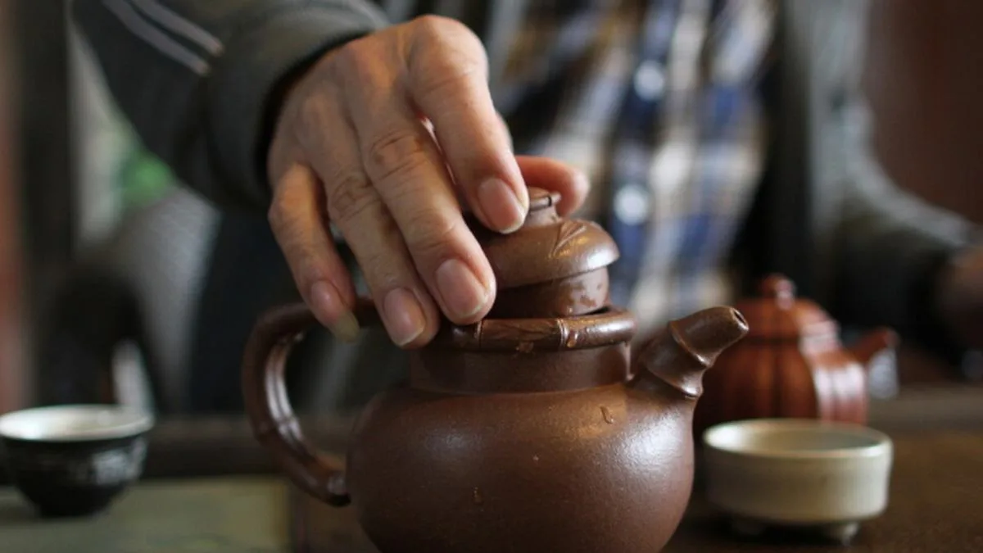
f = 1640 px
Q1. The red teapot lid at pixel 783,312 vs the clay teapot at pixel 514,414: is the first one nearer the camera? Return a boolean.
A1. False

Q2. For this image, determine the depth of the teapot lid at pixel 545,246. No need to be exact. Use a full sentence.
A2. The distance between the lens and the teapot lid at pixel 545,246 is 58 centimetres.

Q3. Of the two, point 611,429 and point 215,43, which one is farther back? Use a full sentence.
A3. Of point 611,429 and point 215,43, the camera is farther from point 215,43.

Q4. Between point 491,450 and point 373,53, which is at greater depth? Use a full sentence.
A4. Given point 491,450 and point 373,53, the farther one from the lens is point 373,53.

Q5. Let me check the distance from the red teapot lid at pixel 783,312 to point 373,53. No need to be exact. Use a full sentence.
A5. The direct distance between the red teapot lid at pixel 783,312 and point 373,53 works out to 22 centimetres.

